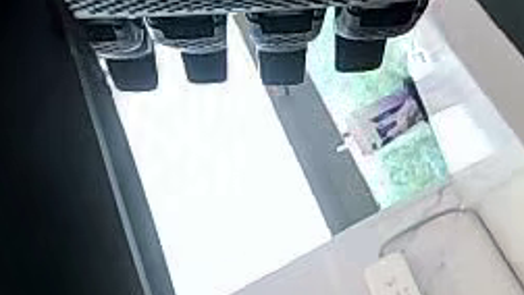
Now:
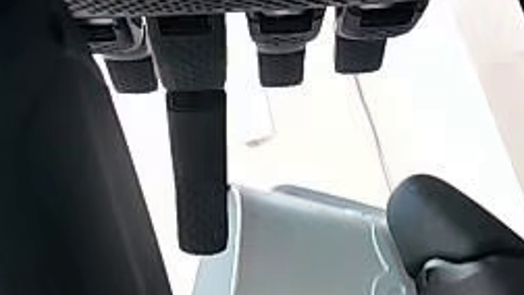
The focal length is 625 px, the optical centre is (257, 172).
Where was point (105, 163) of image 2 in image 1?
on the gripper
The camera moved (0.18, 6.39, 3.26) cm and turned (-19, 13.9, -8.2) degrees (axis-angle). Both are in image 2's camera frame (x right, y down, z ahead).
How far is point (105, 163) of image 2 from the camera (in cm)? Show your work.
In image 1: it moves with the camera, so can't triangulate
Estimated depth: about 6.1 cm
